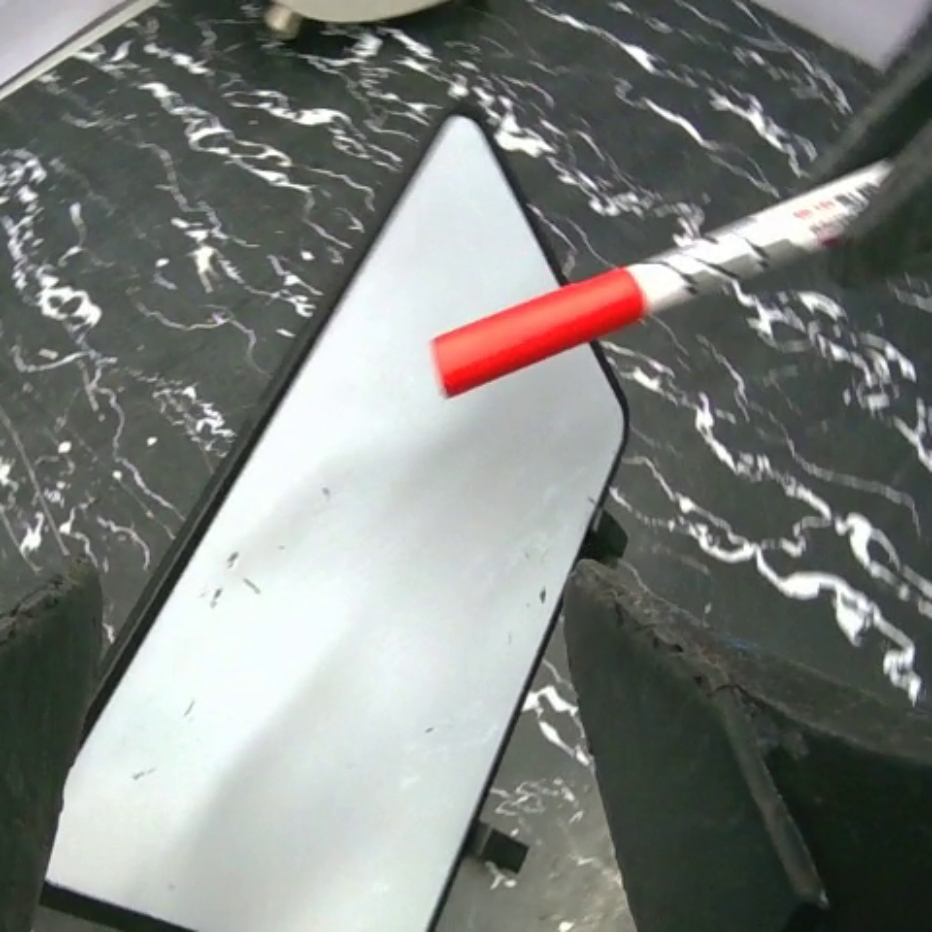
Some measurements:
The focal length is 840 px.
How close are the fingertips to the marker near (499, 344), distance-wise? (Unit: millimeters)
Answer:
About 52 mm straight-line.
